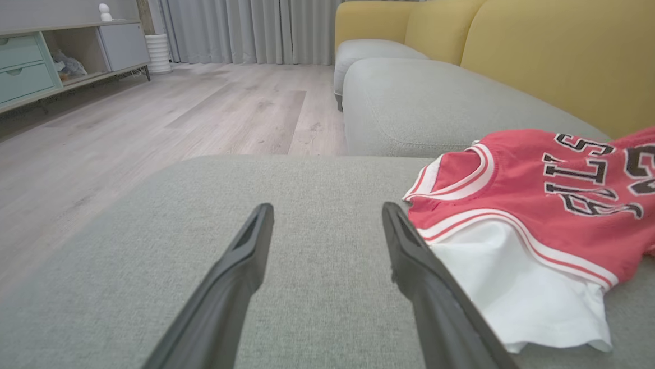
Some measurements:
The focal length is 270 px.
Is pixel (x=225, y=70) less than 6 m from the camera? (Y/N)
Y.
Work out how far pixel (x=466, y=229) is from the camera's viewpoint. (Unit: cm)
21.0
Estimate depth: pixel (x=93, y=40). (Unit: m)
1.929
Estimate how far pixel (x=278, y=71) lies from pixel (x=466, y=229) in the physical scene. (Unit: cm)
313.6
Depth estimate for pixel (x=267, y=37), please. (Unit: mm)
3310
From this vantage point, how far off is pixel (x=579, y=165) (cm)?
28.7
